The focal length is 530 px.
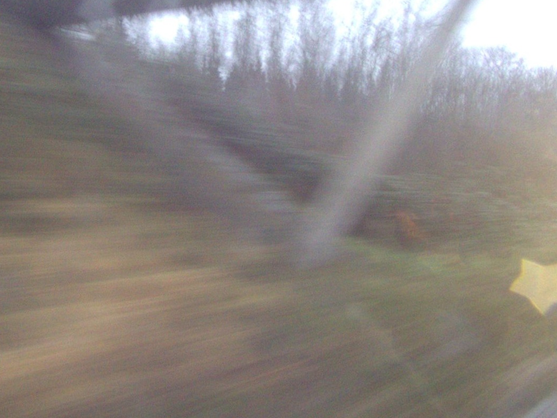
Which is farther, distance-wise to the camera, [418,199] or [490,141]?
[490,141]

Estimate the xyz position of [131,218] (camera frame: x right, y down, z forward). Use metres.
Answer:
(-1.72, 0.10, 6.02)

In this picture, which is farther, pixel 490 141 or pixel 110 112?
pixel 490 141

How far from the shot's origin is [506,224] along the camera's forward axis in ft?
56.7

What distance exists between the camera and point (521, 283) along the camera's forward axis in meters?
9.72

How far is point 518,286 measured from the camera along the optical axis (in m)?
9.39

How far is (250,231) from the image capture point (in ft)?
27.0

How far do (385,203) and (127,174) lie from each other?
26.7 ft

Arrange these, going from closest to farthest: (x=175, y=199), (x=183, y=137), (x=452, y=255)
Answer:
1. (x=175, y=199)
2. (x=183, y=137)
3. (x=452, y=255)

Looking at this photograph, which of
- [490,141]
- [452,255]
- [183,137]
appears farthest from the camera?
[490,141]

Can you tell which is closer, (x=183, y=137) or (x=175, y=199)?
(x=175, y=199)

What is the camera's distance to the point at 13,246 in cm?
459

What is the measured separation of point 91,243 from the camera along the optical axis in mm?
5274

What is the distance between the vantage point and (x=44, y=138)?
610cm

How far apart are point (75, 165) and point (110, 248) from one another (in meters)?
1.15

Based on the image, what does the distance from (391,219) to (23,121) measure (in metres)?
9.91

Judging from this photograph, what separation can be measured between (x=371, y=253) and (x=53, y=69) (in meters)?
7.58

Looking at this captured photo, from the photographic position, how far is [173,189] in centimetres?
732

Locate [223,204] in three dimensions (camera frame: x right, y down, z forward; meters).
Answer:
(-0.81, -0.06, 7.64)

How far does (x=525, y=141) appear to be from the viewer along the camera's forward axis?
22.2 m

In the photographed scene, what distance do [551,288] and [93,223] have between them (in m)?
7.55

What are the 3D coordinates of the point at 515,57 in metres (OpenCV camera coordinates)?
(22.39, -14.15, 55.59)

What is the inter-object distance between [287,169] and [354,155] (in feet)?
16.9
